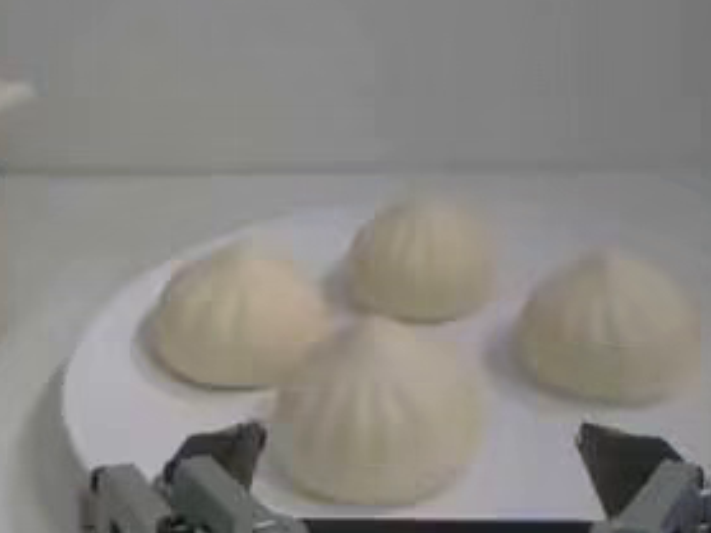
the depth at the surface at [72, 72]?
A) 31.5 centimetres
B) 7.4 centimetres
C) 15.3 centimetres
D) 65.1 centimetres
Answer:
D)
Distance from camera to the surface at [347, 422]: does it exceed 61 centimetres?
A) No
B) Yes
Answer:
A)
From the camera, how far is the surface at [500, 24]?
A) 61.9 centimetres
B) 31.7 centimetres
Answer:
A)
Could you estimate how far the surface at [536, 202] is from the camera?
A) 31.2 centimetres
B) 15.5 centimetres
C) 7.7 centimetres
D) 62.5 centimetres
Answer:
D)
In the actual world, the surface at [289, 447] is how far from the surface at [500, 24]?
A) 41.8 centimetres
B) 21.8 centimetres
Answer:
A)
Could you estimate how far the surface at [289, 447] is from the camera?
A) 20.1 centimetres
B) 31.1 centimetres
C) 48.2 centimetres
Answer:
B)
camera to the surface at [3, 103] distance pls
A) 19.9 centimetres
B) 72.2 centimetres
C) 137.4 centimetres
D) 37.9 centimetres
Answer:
D)
